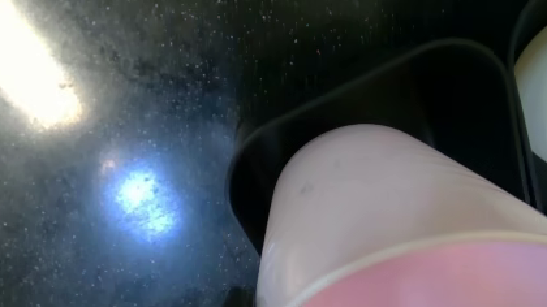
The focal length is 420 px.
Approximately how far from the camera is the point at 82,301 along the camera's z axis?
17.1 centimetres

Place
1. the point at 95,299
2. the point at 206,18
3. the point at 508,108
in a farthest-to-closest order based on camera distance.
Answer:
the point at 95,299 → the point at 206,18 → the point at 508,108

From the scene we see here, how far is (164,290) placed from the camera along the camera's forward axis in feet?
0.582

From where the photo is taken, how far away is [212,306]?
0.185 meters

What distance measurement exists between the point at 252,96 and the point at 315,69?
0.025 m

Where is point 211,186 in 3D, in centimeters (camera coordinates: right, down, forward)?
(-2.5, 1.3, 16.6)

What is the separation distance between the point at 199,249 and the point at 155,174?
1.51 inches

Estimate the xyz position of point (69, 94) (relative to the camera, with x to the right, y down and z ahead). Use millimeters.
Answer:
(-71, -21, 143)

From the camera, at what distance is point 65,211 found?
0.513 feet

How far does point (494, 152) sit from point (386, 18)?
0.194ft

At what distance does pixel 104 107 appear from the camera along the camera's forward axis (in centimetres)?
14.7

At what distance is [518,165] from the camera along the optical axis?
0.436ft

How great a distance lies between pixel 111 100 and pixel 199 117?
1.26 inches

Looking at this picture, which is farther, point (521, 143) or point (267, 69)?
point (267, 69)

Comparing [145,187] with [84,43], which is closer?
[84,43]

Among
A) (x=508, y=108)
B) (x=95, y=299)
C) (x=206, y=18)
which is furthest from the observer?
(x=95, y=299)

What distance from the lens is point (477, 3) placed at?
0.159 metres

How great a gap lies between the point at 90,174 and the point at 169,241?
0.042 meters

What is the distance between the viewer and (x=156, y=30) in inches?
5.64

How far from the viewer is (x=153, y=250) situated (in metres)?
0.170

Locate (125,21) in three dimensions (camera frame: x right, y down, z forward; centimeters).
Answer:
(-5.0, -4.4, 14.0)

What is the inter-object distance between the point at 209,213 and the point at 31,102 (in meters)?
0.077

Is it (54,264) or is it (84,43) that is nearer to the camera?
(84,43)
